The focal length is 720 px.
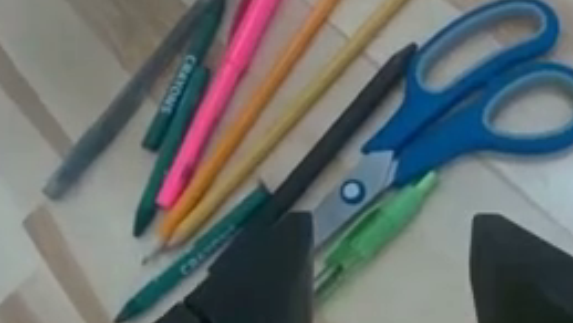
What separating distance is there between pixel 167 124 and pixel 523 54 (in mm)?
169

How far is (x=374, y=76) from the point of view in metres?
0.330

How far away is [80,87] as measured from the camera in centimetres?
37.9

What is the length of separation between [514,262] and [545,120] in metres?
0.228

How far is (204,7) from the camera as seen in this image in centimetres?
36.9

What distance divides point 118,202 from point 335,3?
0.142 m

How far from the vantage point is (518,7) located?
1.018ft

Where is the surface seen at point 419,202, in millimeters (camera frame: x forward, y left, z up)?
(299, -56, -17)

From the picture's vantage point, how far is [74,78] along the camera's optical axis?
0.383 metres

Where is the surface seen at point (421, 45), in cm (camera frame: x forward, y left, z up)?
(32.7, -6.3, 5.4)

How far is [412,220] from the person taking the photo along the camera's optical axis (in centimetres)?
30.2

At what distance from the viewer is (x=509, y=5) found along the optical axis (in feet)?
1.024

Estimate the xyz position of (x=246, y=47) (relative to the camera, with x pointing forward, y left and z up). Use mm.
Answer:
(349, 19, 56)

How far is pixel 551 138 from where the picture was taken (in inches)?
11.29

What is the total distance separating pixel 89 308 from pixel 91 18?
15.7 cm

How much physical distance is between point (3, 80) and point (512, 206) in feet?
0.907

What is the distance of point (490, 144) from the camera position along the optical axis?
294mm
